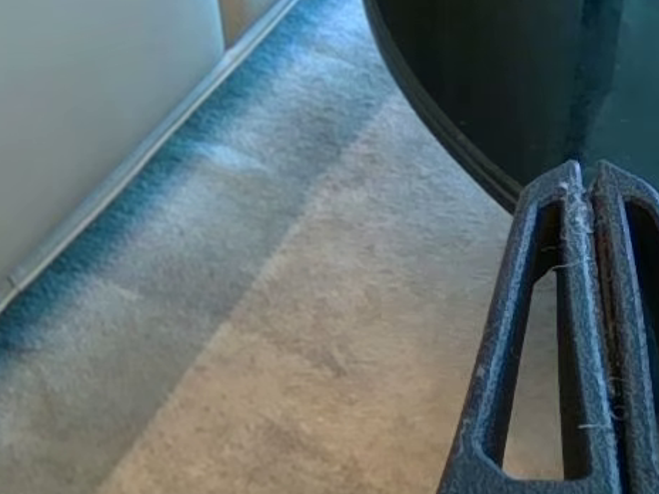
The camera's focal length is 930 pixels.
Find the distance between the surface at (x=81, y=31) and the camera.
~88.5 cm
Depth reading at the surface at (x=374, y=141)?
~121.5 cm
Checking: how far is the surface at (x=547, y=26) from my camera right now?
~61.7 cm
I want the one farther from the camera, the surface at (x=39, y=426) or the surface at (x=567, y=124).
the surface at (x=39, y=426)
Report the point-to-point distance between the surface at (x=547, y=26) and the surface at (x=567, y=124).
~10.3 cm
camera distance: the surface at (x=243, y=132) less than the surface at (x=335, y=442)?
no
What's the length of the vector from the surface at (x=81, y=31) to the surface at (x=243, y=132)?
~39.2 cm
